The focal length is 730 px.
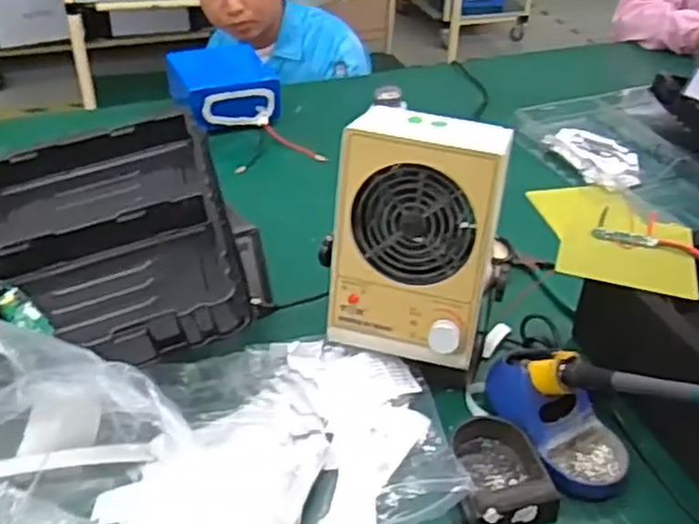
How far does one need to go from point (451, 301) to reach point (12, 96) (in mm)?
2483

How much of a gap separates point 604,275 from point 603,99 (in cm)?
60.5

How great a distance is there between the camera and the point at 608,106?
1.17m

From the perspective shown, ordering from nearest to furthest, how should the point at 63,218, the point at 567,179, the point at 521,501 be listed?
the point at 521,501
the point at 63,218
the point at 567,179

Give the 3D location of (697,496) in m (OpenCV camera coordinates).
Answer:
(0.304, 0.203, 0.608)

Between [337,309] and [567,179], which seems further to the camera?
[567,179]

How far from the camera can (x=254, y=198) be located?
1.02 meters

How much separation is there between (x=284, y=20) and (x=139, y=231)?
0.86 metres

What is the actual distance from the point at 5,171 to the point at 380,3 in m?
1.96

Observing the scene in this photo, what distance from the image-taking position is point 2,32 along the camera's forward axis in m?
2.52

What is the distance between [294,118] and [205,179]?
461 millimetres

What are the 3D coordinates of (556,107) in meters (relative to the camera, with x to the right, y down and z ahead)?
(0.361, -0.268, 1.214)

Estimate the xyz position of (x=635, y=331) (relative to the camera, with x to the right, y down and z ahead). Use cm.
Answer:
(26.5, 6.3, 64.6)

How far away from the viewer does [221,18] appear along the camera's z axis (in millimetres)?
1369

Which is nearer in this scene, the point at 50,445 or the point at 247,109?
the point at 50,445

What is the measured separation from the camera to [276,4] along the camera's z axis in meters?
1.46

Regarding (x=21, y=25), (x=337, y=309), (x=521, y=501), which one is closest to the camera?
(x=521, y=501)

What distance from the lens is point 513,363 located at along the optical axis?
0.67 metres

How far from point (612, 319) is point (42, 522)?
1.670 feet

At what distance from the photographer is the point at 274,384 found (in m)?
0.70

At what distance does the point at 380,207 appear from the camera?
64.2 centimetres

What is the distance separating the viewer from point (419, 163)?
613 millimetres

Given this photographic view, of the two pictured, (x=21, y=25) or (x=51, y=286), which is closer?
(x=51, y=286)
